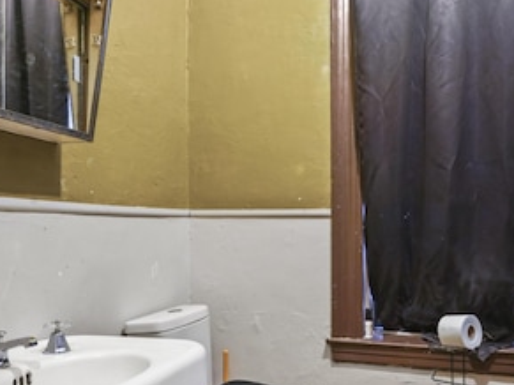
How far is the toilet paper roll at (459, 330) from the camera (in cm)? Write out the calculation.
Edge pixels: (437, 332), (483, 332)
Physical span ≈ 15.6 cm
Span in pixels = 483 − 437 = 46 px
Focal length ≈ 530 px
Distance from the camera = focal length × physical span ÷ span in pixels = 530 × 15.6 ÷ 46 = 179.7 cm
